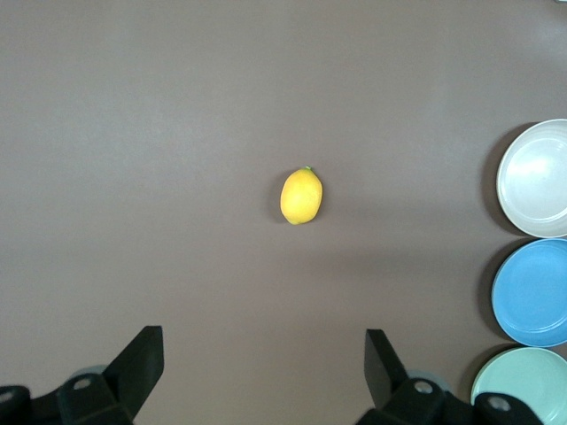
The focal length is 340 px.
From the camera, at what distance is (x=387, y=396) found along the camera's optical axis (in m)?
0.116

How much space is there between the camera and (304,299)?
0.598m

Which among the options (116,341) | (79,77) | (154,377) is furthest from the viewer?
(116,341)

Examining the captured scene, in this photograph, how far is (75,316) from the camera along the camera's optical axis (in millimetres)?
581

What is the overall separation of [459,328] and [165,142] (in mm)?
607

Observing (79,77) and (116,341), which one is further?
(116,341)

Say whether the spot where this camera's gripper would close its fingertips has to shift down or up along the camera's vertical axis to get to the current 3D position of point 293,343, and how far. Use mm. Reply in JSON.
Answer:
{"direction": "down", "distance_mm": 164}

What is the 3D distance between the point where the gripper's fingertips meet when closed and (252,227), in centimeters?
41.9

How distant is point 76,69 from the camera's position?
0.533 metres

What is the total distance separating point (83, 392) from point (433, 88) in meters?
0.614

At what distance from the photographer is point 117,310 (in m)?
0.584

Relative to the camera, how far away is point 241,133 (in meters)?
0.558

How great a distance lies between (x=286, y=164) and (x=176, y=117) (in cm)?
19.2

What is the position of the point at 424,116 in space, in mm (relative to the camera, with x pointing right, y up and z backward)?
(231, 167, -569)

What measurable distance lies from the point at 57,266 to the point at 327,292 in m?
0.458

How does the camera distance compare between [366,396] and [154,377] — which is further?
[366,396]

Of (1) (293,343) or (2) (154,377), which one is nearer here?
(2) (154,377)

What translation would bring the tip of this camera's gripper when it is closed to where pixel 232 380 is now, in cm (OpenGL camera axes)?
(-8.6, -23.1, -44.6)

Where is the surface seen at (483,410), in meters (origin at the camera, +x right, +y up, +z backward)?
(0.055, -0.054, -0.095)

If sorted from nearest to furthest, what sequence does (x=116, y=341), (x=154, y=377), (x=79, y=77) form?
(x=154, y=377) < (x=79, y=77) < (x=116, y=341)

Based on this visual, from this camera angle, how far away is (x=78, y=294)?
1.893 ft

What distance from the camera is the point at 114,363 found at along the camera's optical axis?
0.383 ft

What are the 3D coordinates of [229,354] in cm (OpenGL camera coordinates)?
(-9.9, -24.4, -60.4)

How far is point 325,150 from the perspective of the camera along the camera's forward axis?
568mm

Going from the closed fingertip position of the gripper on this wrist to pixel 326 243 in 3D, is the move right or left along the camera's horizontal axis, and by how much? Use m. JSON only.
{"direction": "right", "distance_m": 0.079}

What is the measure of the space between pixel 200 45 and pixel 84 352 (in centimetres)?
55.3

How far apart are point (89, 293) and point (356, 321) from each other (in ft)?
1.521
